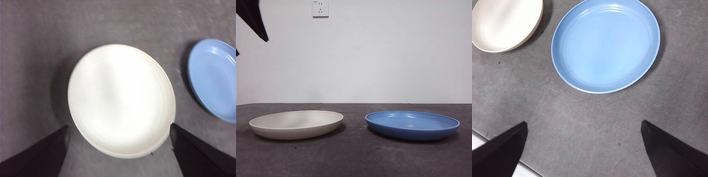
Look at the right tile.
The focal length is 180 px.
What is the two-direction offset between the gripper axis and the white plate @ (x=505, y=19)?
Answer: 19.1cm to the left; 6.1cm up.
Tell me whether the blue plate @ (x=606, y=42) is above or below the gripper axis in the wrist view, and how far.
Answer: 2.0cm up.
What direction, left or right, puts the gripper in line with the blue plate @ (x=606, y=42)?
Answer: Right.
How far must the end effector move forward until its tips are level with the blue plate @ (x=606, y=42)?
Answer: About 25.1cm.
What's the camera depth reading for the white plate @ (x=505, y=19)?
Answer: About 43.5cm.
